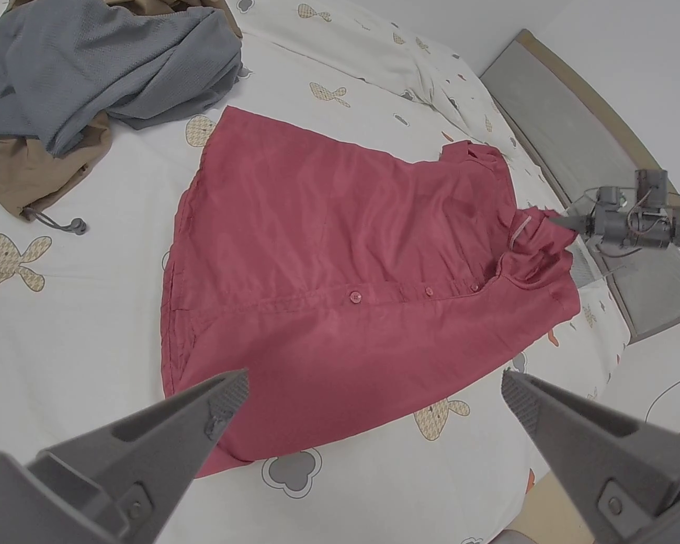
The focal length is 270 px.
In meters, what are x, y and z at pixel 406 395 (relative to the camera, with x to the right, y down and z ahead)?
(0.062, 0.122, 0.251)

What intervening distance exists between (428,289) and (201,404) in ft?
0.958

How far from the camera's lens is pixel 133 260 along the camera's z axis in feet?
0.658

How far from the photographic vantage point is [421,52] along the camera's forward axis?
79.4cm

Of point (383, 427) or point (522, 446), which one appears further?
point (522, 446)

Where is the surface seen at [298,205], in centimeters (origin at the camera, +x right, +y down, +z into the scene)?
(-4.5, -7.1, 28.8)

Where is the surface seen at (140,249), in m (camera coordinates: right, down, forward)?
(-0.171, -0.015, 0.207)

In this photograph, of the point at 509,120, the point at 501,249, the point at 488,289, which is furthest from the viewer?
the point at 509,120

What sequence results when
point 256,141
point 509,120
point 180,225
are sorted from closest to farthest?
1. point 180,225
2. point 256,141
3. point 509,120

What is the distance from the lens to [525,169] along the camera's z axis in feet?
2.638

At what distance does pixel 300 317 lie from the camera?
24.0cm

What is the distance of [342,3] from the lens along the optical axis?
2.091 feet

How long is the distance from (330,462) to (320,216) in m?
0.235

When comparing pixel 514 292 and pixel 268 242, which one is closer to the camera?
pixel 268 242

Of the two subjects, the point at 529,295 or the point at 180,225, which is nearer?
the point at 180,225

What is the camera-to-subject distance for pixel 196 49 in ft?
0.746

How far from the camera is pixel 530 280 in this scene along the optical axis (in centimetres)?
39.0

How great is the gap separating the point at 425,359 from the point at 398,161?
10.27 inches

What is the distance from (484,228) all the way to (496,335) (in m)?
0.198

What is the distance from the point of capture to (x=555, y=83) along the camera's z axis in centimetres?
80.1

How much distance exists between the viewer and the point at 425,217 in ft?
1.174

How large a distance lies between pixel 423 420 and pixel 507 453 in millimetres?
143

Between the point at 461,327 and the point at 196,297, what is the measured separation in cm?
29.4
